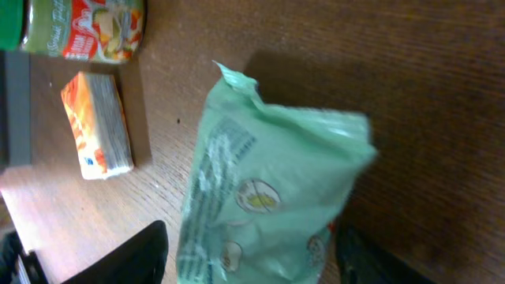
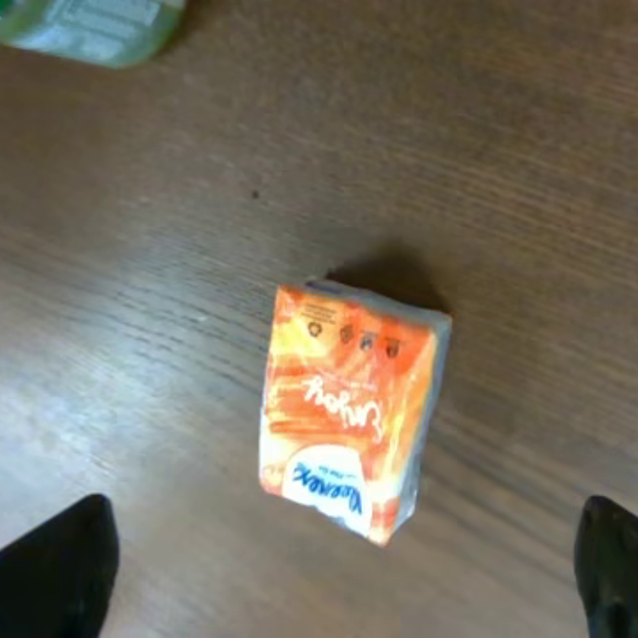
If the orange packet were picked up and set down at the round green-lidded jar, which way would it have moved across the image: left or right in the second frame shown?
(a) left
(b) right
a
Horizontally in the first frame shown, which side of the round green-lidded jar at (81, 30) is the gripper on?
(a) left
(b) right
b
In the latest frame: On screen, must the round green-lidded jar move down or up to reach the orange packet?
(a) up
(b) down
b
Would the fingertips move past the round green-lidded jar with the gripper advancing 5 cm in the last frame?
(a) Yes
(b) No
b
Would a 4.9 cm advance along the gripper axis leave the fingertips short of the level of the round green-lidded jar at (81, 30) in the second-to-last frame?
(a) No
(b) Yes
b
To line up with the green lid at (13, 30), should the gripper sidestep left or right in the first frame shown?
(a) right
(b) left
b
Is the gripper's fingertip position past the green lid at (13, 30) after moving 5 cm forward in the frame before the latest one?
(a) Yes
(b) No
b
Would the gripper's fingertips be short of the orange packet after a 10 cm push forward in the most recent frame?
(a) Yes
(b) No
b
